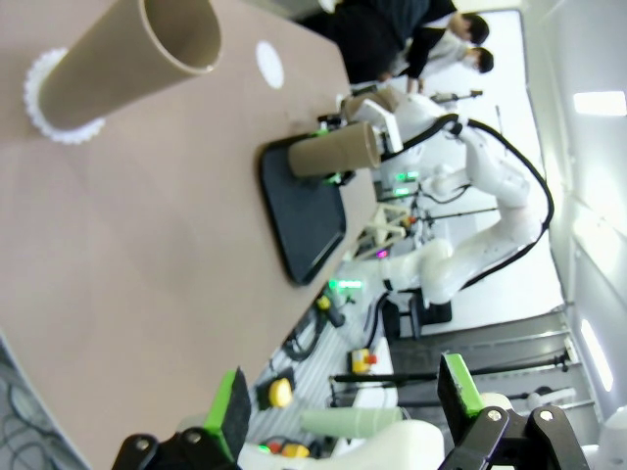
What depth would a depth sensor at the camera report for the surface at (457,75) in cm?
327.6
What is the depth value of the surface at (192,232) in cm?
41.3
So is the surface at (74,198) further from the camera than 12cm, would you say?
yes
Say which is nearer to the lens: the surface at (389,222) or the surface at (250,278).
surface at (250,278)
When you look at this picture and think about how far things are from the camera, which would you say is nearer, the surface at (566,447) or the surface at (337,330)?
surface at (566,447)
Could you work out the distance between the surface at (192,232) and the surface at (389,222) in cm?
203.9
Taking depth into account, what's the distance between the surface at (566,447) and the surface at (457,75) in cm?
394.9
